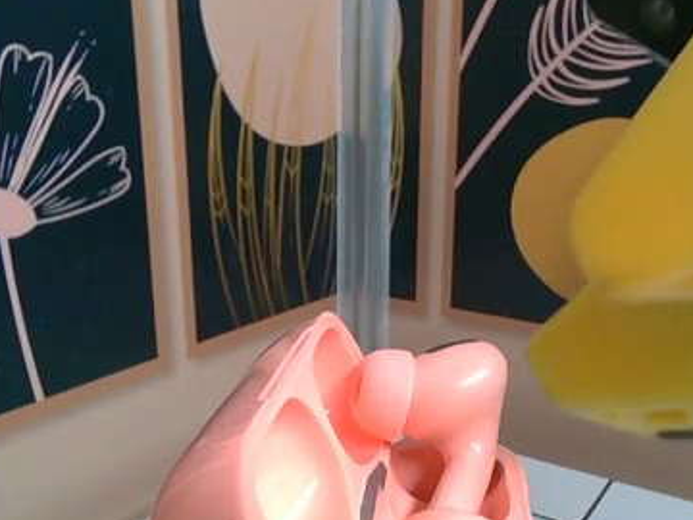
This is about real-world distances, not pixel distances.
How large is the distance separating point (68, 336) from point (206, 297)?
0.452 ft

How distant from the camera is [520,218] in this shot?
29.51 inches

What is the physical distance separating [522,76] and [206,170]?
0.305m

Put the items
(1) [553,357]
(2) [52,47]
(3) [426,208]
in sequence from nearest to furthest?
(1) [553,357] → (2) [52,47] → (3) [426,208]

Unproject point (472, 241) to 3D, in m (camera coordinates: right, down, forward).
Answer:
(0.131, -0.018, 0.785)

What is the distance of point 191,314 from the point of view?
66.9cm

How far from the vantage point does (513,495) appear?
0.089 m

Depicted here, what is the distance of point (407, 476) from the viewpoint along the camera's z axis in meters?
0.097

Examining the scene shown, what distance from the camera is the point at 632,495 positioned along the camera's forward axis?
0.625 metres

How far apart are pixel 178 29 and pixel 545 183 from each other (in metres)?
0.353

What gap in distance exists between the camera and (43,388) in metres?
0.560

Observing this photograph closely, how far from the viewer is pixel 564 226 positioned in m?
0.725

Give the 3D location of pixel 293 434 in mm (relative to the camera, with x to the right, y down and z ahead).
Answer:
(-6, 19, 81)

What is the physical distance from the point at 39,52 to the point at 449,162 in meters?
0.395

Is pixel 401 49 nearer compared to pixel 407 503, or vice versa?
pixel 407 503

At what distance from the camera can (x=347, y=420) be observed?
9.4 centimetres

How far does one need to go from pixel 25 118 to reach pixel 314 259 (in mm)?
338

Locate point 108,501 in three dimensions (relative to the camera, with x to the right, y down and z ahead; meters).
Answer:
(-0.188, 0.193, 0.613)

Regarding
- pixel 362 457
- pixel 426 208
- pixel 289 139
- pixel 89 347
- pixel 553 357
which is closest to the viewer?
pixel 362 457

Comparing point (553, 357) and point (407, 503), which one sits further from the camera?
point (553, 357)

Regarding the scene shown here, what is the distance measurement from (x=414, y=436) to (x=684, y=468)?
68.7 cm

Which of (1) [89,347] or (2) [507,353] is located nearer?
(1) [89,347]

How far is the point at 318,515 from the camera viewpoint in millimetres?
78
